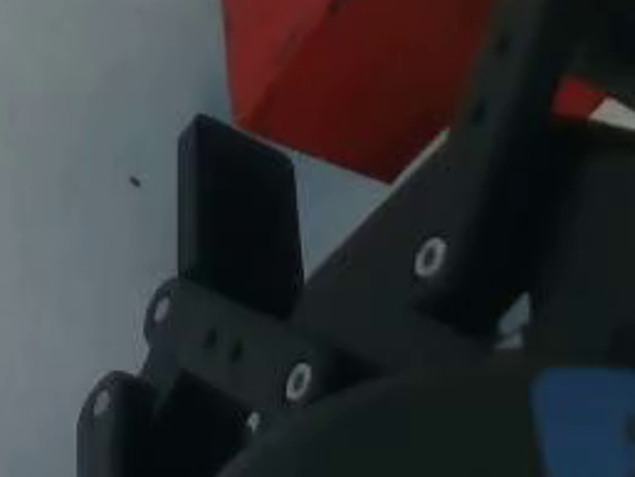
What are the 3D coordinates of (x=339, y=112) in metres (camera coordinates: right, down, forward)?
(0.003, -0.019, 0.227)

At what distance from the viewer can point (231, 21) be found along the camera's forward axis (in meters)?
0.246

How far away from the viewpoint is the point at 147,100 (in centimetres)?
28.7

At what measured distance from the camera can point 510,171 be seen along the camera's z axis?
0.514 ft

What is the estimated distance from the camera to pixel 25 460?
0.365 meters

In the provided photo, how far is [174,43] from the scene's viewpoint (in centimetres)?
27.8

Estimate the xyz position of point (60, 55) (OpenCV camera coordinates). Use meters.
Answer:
(-0.048, -0.034, 0.277)

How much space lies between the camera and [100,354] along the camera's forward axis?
0.340m

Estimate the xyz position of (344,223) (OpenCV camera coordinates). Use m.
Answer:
(0.006, -0.003, 0.316)

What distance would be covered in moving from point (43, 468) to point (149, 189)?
0.098 meters

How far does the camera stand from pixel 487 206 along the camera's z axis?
15.5 cm

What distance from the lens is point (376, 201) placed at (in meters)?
0.312

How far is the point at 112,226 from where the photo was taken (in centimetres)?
31.1
